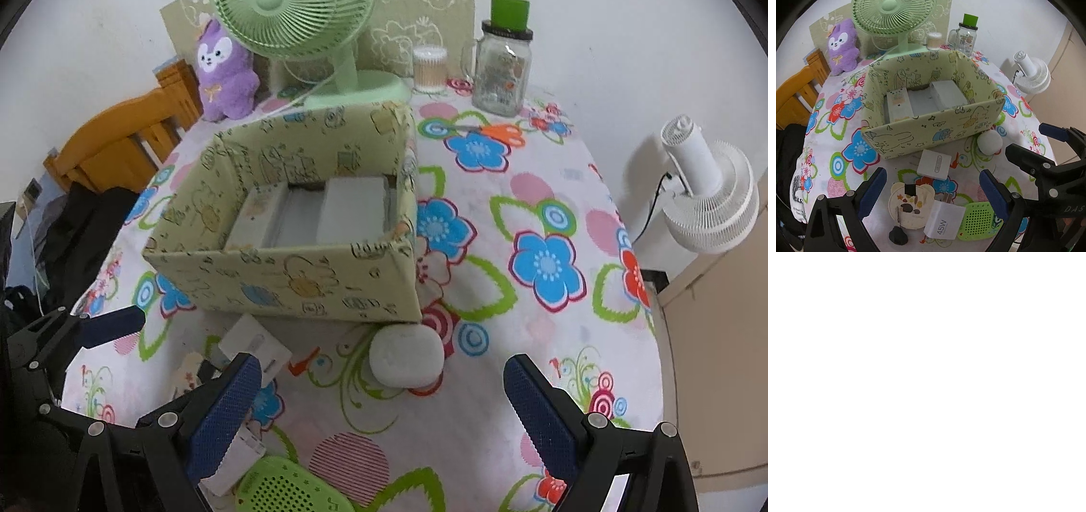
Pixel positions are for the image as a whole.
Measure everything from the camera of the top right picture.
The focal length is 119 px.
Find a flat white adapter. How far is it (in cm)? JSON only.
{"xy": [934, 164], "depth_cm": 17.2}
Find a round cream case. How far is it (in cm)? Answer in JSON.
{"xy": [910, 205], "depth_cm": 15.5}
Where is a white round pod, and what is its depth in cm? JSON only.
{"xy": [989, 142], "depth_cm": 20.1}
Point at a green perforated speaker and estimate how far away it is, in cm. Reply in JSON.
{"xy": [977, 221], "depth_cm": 14.8}
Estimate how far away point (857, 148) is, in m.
0.197
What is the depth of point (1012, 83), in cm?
56.7
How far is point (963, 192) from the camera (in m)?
0.177
